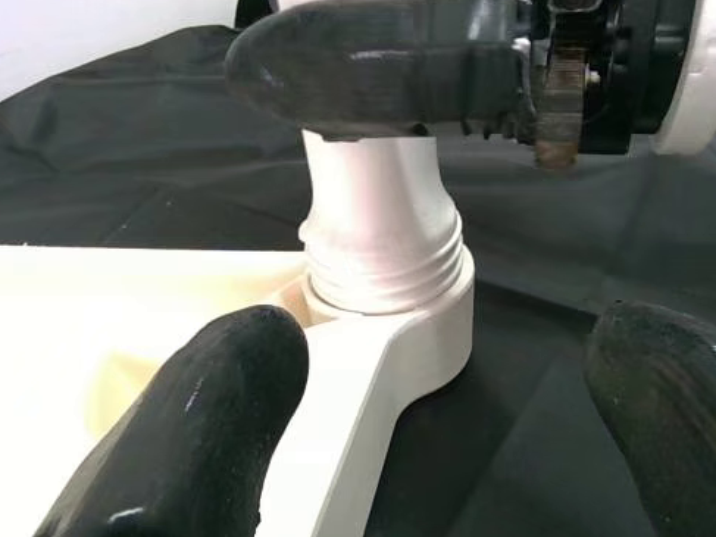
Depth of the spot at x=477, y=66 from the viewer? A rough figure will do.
112 mm
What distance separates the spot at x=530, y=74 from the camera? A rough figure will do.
116 mm
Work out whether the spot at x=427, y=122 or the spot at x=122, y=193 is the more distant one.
the spot at x=122, y=193
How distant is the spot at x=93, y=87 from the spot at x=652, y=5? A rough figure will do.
486 mm
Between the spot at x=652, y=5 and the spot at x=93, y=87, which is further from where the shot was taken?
the spot at x=93, y=87
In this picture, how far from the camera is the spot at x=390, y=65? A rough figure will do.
113 mm
